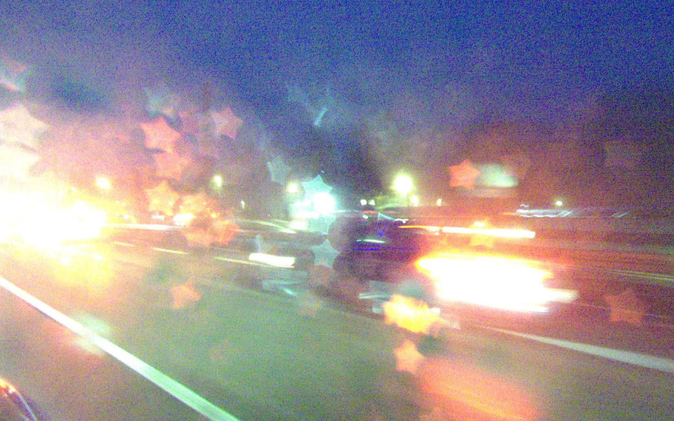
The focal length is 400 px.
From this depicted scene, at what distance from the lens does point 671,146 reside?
20486 millimetres

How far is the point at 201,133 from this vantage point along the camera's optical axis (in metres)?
27.2

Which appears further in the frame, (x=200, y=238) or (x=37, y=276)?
(x=200, y=238)

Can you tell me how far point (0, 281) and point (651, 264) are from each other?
537 inches

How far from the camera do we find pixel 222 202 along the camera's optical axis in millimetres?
50434

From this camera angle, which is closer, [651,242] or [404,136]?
[651,242]

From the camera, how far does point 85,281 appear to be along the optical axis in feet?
31.6

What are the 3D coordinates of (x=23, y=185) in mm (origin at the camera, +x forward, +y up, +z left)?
(70843, 4266, 54332)

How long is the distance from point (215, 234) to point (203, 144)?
811 cm

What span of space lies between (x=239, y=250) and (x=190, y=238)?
8919 millimetres

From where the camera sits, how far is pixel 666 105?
1909cm

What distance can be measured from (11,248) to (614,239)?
146ft

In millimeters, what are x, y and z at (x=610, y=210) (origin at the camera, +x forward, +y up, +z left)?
(48867, 39, -33890)

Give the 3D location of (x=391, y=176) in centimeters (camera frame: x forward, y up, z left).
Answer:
(3216, 270, -442)

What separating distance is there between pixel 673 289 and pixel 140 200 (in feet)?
238

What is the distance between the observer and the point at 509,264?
442 centimetres

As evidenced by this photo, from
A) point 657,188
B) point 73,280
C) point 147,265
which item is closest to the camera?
point 73,280

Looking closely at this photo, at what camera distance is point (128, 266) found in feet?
40.3

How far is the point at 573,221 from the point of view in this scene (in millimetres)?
39255

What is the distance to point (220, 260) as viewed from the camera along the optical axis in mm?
14113

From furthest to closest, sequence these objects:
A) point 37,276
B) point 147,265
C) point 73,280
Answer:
1. point 147,265
2. point 37,276
3. point 73,280

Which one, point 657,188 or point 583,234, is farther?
point 583,234

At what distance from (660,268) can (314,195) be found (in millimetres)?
11084
